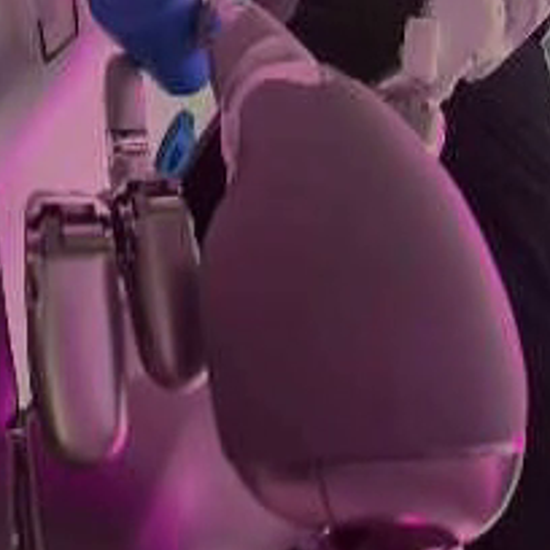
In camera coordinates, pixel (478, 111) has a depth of 162.1 centimetres.
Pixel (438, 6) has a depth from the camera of 29.1 centimetres.
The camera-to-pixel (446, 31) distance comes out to 29.3 centimetres.
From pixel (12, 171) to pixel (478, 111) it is 197.7 centimetres.
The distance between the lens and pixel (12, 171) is 12.7 centimetres.
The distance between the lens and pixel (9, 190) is 13.0 centimetres.
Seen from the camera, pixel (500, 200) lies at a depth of 145.3 centimetres.
